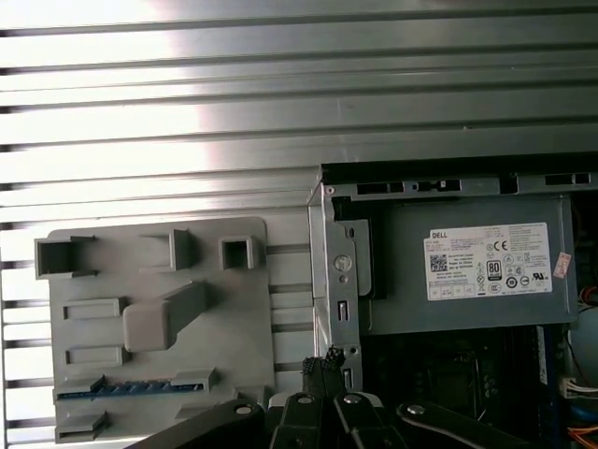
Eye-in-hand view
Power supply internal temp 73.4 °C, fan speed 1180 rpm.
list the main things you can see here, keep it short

open PC case, power supply, grey fixture plate, ribbed metal surface, gripper

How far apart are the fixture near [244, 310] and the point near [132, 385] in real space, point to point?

12.9 centimeters

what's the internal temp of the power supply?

73.4 °C

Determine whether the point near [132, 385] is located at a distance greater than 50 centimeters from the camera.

no

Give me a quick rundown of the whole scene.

An open desktop PC case sits at the right on a ribbed metal surface, with its power supply showing and the board area below it in shadow. To the left is a grey plate with raised holders, one of which has a blue strip-like part in it. A dark gripper reaches in from the bottom edge.

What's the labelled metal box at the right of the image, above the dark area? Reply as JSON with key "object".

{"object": "power supply"}

